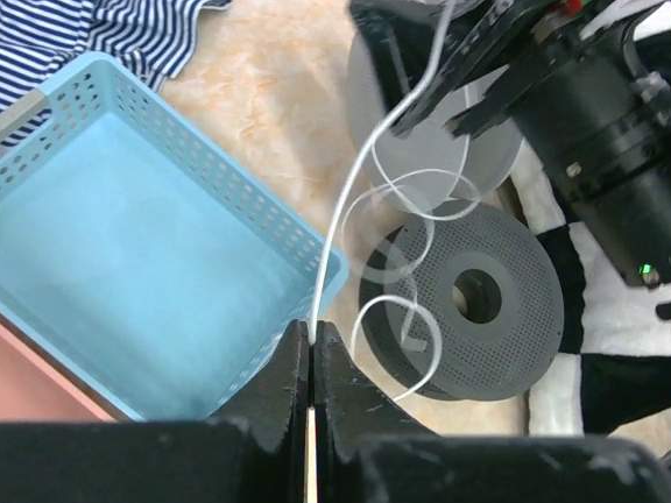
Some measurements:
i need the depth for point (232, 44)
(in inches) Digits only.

22.2

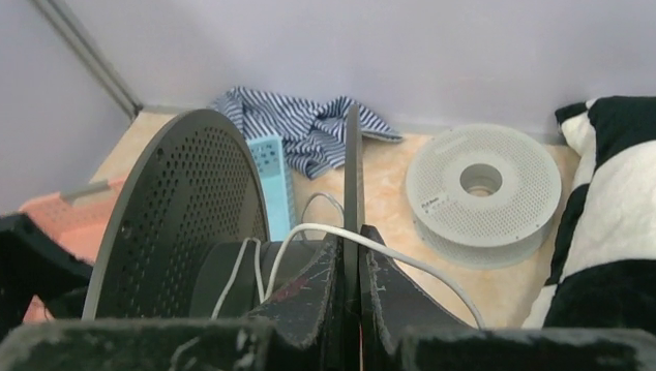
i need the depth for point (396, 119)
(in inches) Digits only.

30.9

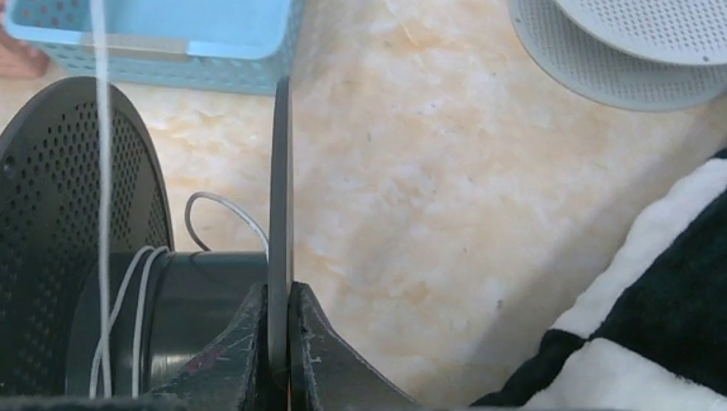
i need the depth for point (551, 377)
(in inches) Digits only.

12.1

